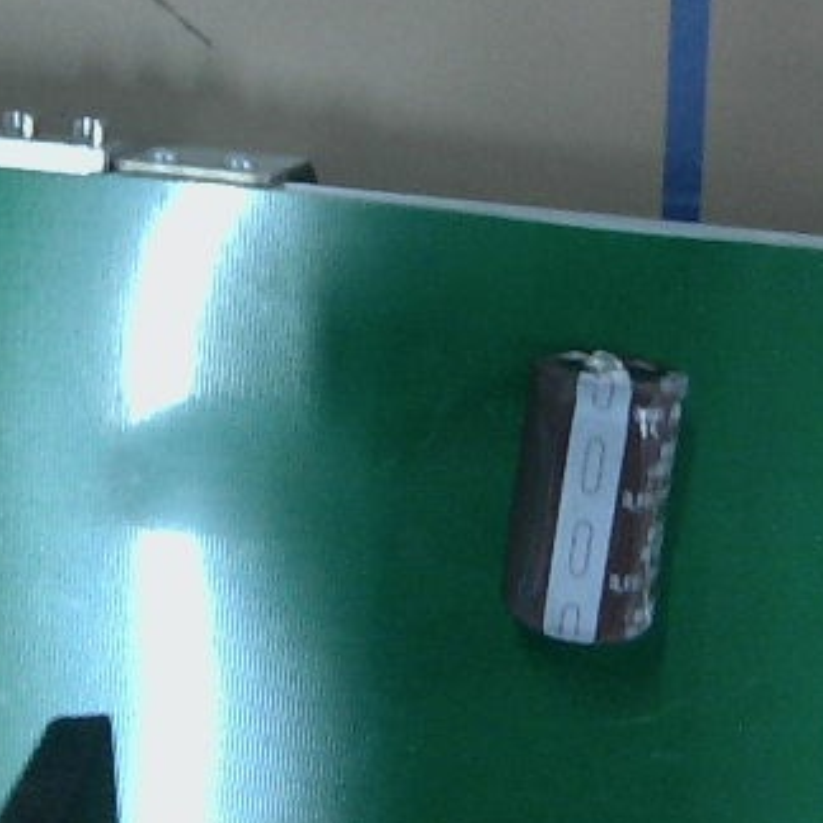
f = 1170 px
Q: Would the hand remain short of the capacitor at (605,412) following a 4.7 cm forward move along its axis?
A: Yes.
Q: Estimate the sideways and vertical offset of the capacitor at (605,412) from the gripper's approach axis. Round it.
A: 3 cm to the right / 3 cm up.
